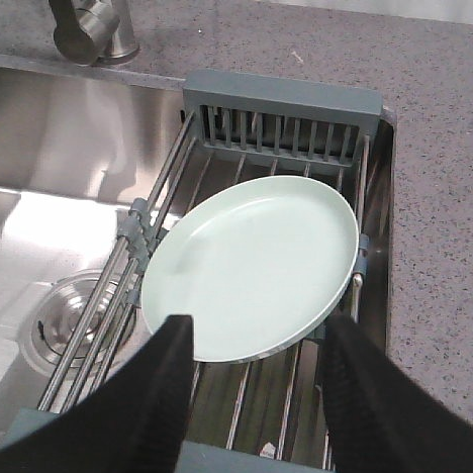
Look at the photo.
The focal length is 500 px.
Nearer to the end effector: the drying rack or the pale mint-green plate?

the pale mint-green plate

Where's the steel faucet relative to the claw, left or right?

left

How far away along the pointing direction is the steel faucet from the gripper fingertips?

36 cm

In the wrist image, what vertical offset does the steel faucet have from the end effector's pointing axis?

up by 7 cm

